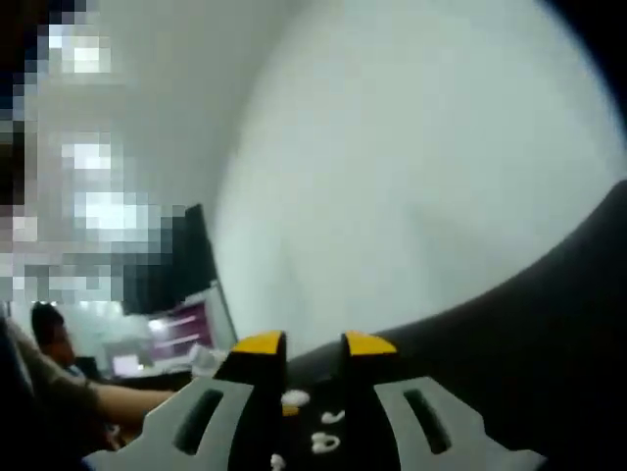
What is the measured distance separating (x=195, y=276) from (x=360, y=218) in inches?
25.37

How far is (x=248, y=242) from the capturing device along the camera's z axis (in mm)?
1359

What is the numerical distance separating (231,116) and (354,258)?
154.7cm

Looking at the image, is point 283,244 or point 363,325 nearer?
point 363,325

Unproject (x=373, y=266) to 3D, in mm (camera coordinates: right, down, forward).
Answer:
(183, 92, 612)

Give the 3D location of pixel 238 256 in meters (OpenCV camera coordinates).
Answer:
(-0.592, 0.159, 1.556)

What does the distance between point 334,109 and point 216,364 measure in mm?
794

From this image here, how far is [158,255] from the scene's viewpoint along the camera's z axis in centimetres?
73.3

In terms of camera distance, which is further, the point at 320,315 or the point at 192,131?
the point at 192,131

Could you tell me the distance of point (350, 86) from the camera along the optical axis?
1.859 ft

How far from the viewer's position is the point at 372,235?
602 millimetres

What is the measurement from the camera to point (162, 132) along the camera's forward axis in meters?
1.19

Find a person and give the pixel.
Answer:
(58, 392)

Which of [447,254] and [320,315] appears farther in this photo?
[320,315]

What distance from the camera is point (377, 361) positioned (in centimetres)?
6.9

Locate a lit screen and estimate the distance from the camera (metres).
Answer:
(181, 324), 0.691 metres

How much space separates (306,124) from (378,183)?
436mm

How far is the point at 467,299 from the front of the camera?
0.38 meters

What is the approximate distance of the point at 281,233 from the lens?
1022 mm
